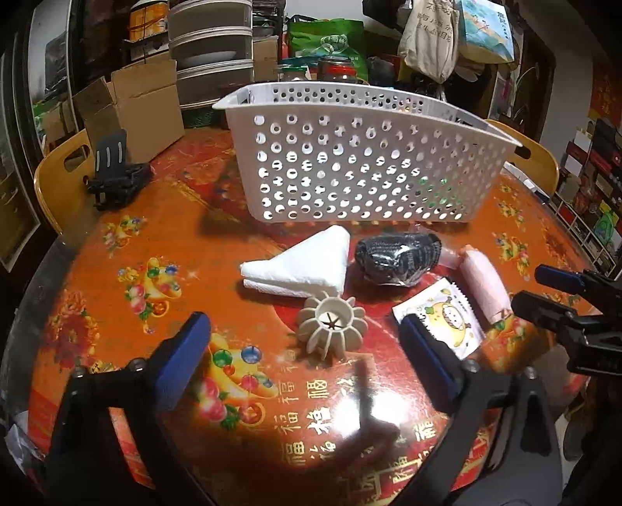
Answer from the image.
* **the cartoon packet seen at (447, 315) vs the red-orange table seen at (155, 217) nearer camera:** cartoon packet
* **the folded white cloth seen at (303, 265) / the cartoon packet seen at (447, 315) distance (cm):** 11.4
* **farther from viewpoint the folded white cloth seen at (303, 265) vs the cardboard box seen at (135, 105):** cardboard box
* **the black stand seen at (116, 171) camera depth (cm):** 25.0
* **the rolled pink towel seen at (483, 284) z distance from camera (cm):** 15.5
* **camera-to-white perforated basket seen at (362, 171) distance (cm):** 18.1
* **the point at (445, 293) depth (from camera) (cm):** 16.4
